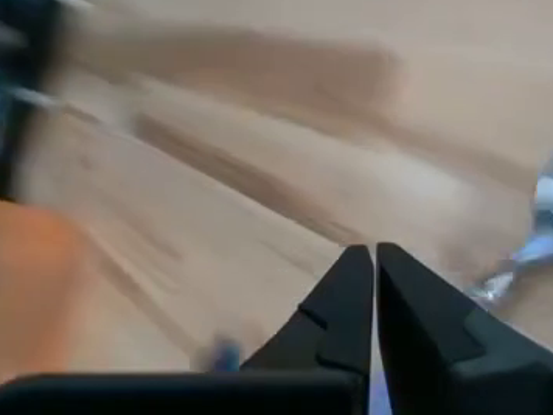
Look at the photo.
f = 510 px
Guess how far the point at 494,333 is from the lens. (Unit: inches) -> 2.6in
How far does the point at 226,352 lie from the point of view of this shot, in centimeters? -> 27.3cm
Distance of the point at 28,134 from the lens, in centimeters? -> 56.1cm
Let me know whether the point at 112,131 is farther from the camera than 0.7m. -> no
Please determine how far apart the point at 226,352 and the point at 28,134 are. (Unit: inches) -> 15.9in
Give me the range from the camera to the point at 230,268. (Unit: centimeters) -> 27.9cm
